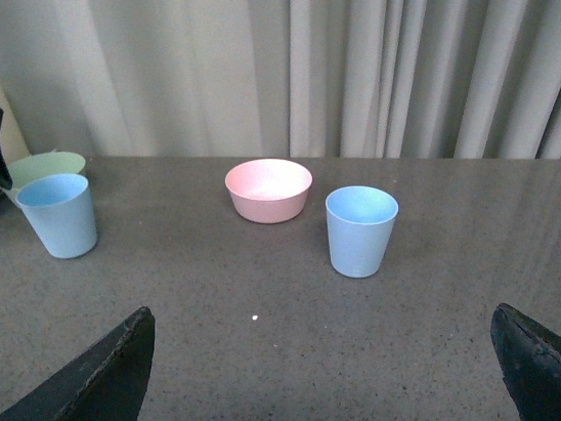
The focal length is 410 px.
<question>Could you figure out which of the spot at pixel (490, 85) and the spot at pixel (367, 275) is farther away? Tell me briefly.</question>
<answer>The spot at pixel (490, 85).</answer>
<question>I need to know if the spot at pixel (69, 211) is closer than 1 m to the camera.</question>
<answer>Yep.</answer>
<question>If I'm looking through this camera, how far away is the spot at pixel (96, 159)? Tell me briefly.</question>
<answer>0.743 m.</answer>
